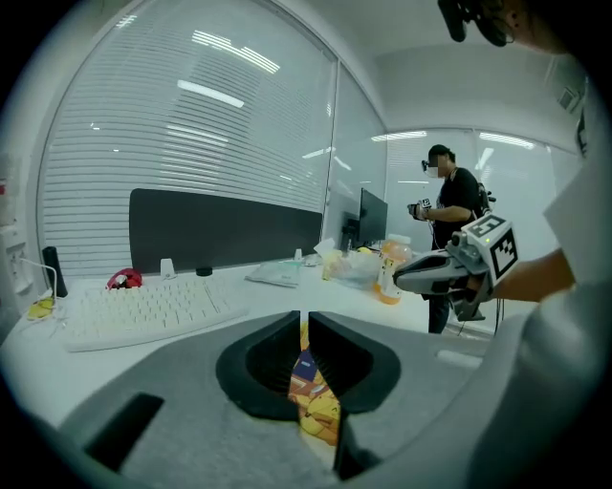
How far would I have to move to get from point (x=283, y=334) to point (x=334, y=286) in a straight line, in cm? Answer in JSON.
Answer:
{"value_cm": 41}
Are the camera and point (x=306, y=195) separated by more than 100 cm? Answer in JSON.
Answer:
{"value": false}
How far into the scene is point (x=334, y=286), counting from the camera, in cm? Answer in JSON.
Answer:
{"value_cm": 47}
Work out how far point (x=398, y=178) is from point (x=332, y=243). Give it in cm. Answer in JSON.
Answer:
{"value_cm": 160}
